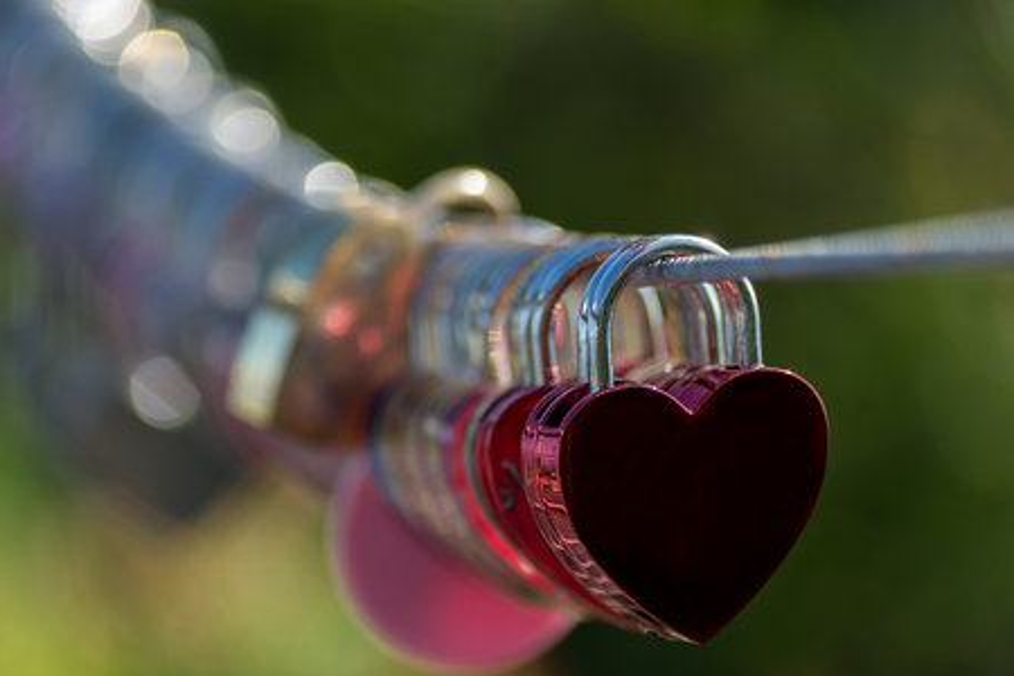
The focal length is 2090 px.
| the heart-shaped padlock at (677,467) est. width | 4 cm |
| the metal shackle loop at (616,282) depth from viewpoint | 31 cm |
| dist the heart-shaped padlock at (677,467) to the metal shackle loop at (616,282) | 3 cm |
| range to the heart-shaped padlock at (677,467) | 30 cm |
